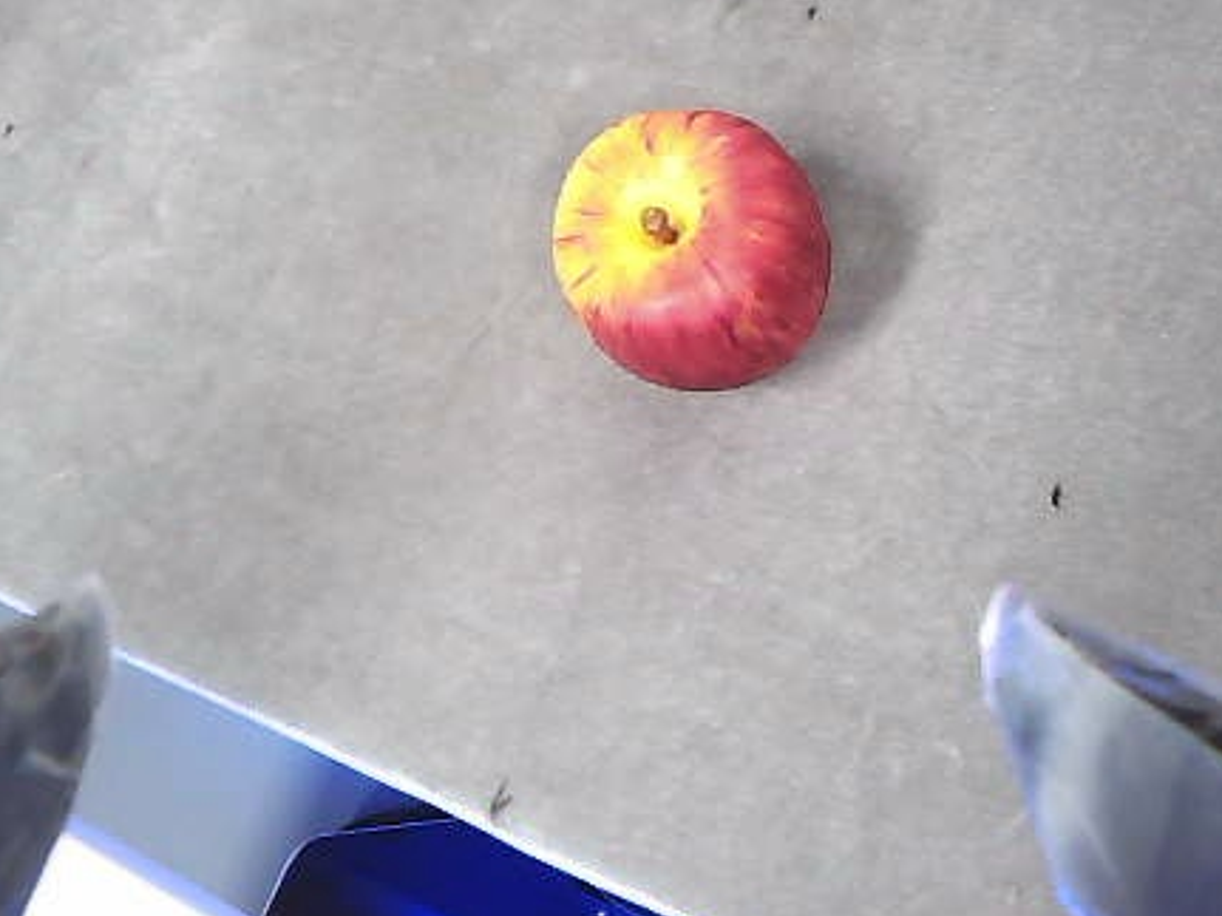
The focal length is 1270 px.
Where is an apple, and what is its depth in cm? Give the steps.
Position in the image: (690, 250)
Endpoints: (554, 250), (832, 250)
Size in the image = 832 - 554 = 278 px
True size ≈ 7.0 cm
Depth = focal length · true size / size in the image = 1270 · 7.0 / 278 = 32.0 cm
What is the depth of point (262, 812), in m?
1.142
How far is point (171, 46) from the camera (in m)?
0.473
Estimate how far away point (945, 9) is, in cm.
37.9
